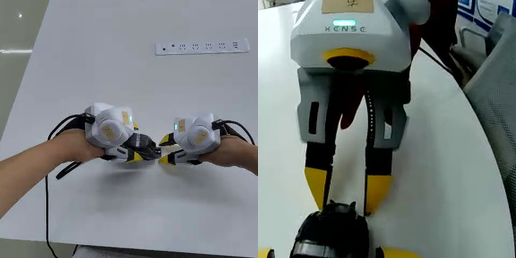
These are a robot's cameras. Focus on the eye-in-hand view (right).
### From the camera's point of view, which is nearer: pixel (259,106) or pixel (317,27)?
Pixel (317,27)

### Find the distance between pixel (440,170) and the camera. Measure in centimeters.
About 22.2 cm

### How far does the camera sit from pixel (379,95)? Measure in centimeters.
About 15.3 cm

### Pixel (399,226): more than 22 cm from the lens or not? Reply YES or NO.
NO

### how far is it pixel (379,95) to pixel (259,106)
Measure in centimeters.
About 23.2 cm

### Checking: how far is pixel (300,81) from my camera right now? Measure in centimeters.
About 14.4 cm

### What's the spatial distance between pixel (479,81) and pixel (300,81)? Measure in centimeters.
About 34.2 cm

